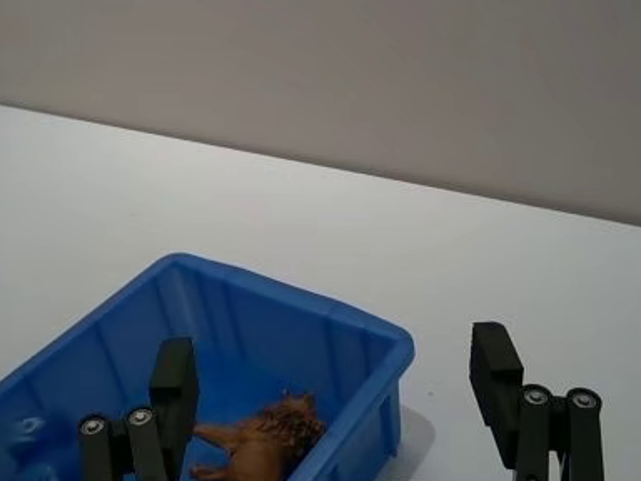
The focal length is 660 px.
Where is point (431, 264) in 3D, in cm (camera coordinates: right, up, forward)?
(8.4, -1.8, 50.2)

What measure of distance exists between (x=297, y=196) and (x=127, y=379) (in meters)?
0.26

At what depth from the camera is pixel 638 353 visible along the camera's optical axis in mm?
406

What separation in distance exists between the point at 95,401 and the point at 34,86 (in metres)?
0.61

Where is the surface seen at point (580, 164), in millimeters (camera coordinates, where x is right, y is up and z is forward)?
(203, 60, 511)

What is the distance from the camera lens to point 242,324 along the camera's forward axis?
0.41 m

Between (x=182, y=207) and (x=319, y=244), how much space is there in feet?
0.50

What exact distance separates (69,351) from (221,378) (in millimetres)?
99

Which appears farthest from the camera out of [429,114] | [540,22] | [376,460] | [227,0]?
[227,0]

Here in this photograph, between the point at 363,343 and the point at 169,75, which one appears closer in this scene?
the point at 363,343

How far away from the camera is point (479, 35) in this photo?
1.625 feet

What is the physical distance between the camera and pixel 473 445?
0.37 meters

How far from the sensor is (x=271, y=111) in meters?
0.65

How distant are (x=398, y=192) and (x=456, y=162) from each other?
5.8 cm

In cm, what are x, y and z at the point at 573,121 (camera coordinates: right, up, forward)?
(19.2, 9.1, 49.4)

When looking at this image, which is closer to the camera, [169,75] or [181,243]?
[181,243]

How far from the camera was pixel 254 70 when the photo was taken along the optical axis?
63.7cm

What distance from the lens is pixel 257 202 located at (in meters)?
0.61

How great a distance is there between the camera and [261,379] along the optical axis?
42.1 cm

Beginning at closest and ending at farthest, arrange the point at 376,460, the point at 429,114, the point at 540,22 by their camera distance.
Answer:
the point at 376,460, the point at 540,22, the point at 429,114

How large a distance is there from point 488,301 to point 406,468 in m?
0.14

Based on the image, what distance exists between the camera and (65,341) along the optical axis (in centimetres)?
36.8

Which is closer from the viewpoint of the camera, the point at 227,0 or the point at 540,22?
the point at 540,22
